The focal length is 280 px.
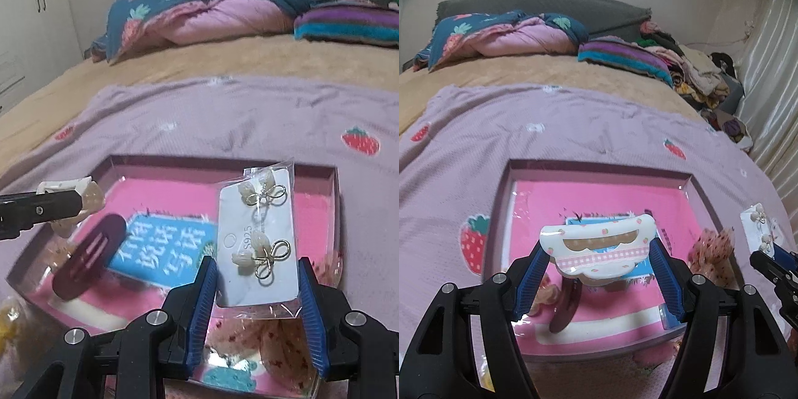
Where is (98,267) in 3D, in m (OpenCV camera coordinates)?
(-0.106, 0.069, 0.268)

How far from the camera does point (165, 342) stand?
72 mm

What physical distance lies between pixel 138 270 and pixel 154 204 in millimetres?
97

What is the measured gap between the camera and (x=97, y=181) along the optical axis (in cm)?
36.9

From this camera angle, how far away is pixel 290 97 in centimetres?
47.7

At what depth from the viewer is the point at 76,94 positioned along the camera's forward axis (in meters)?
0.940

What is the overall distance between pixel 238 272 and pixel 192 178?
0.756ft

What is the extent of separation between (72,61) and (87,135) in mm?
2556

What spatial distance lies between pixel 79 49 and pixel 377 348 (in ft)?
10.457

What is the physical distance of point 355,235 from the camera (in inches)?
9.12

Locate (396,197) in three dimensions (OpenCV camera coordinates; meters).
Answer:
(0.210, -0.001, 0.248)

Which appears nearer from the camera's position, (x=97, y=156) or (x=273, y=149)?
(x=273, y=149)

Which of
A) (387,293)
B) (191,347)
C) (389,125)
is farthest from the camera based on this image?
(389,125)

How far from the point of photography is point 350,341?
6.2 centimetres

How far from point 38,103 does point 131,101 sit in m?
0.744

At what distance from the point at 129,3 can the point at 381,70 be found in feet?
3.895

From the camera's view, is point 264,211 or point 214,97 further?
point 214,97

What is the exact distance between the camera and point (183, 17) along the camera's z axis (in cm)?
105.9

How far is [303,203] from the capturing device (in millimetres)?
282

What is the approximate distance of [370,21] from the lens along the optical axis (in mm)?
746

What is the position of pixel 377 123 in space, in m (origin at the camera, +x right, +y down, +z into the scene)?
(0.276, -0.122, 0.365)

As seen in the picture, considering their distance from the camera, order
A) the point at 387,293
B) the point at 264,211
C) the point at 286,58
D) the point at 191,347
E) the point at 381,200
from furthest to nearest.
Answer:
1. the point at 286,58
2. the point at 381,200
3. the point at 387,293
4. the point at 264,211
5. the point at 191,347

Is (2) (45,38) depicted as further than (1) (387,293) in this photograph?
Yes
